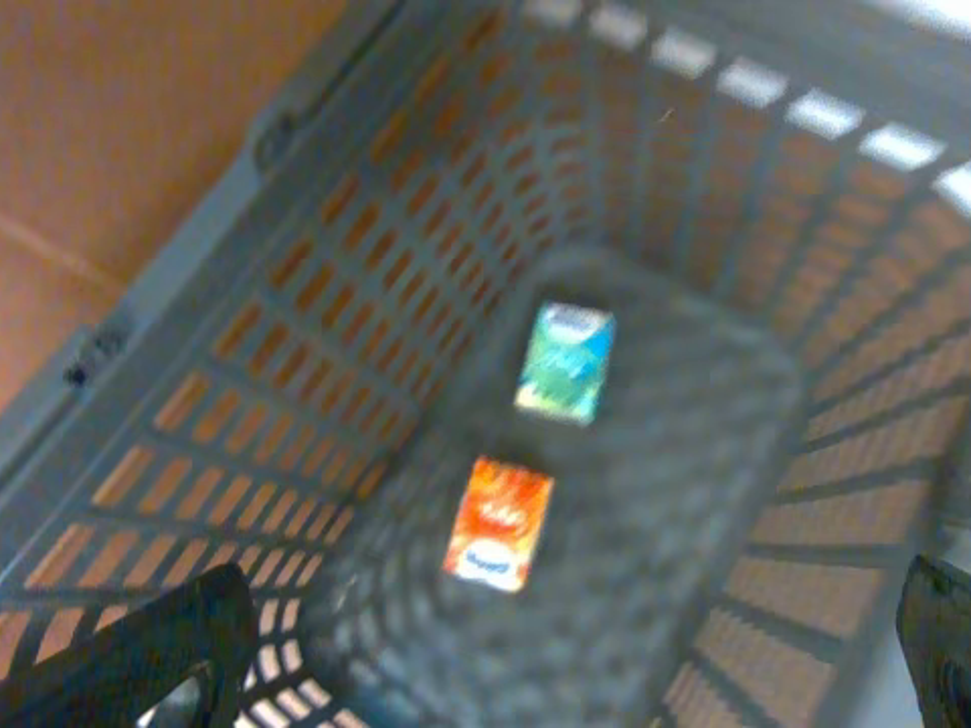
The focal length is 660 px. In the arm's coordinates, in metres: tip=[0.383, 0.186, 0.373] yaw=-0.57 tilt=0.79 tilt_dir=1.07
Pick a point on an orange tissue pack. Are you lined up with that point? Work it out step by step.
Orange tissue pack: at (506, 496)
Going straight down, the gripper lands at: (617, 593)
Offset right in the picture ≈ -0.071 m
Offset up in the picture ≈ 0.059 m
Picture right, in the arm's axes = (cos(yaw), sin(yaw)) = (cos(-0.57), sin(-0.57)) = (0.842, -0.540)
Picture up, in the arm's axes = (-sin(yaw), cos(yaw)) = (0.540, 0.842)
Move = offset right * picture right + offset up * picture up = -0.071 * (0.842, -0.540) + 0.059 * (0.540, 0.842) = (-0.028, 0.088) m
New position = tip + move = (0.383, 0.186) + (-0.028, 0.088) = (0.355, 0.274) m
Distance to move = sqrt((-0.028)^2 + 0.088^2) = 0.092 m
Lined up (within 0.02 m)? 0.092 >= 0.02, so no
